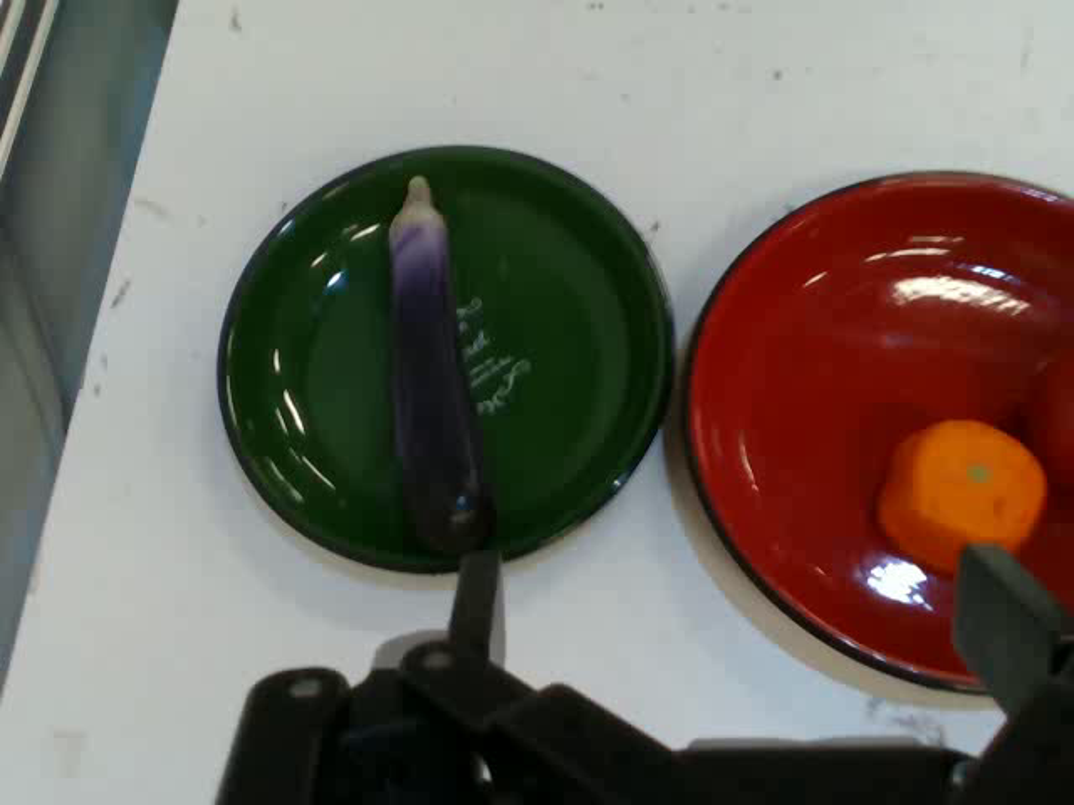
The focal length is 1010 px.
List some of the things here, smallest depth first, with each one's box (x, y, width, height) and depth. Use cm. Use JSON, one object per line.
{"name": "orange carrot piece", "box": [878, 419, 169, 155], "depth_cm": 43.1}
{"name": "purple eggplant", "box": [389, 176, 106, 379], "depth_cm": 45.8}
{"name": "red plate", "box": [686, 173, 388, 516], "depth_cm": 50.1}
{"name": "green plate", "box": [218, 146, 455, 426], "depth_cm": 51.8}

